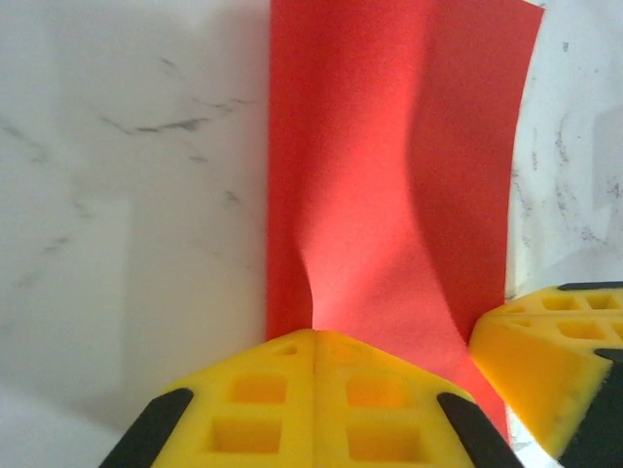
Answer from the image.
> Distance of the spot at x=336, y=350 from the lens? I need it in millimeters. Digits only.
79
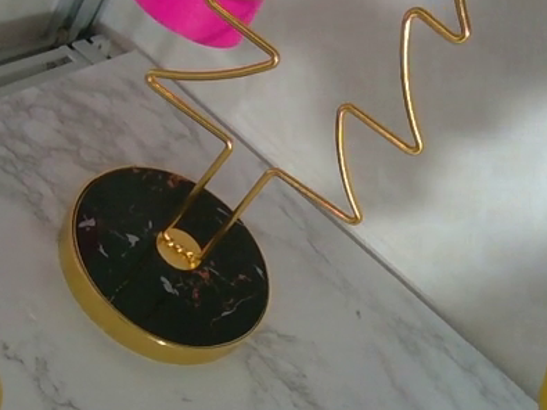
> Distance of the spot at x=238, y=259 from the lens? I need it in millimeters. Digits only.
410
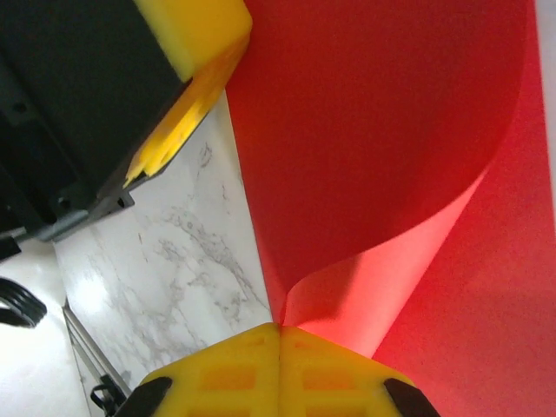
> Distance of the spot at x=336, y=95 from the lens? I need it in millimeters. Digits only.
97
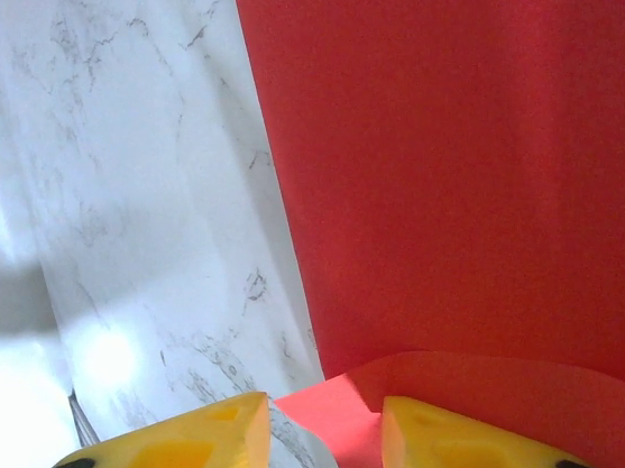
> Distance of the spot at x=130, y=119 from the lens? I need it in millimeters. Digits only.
176
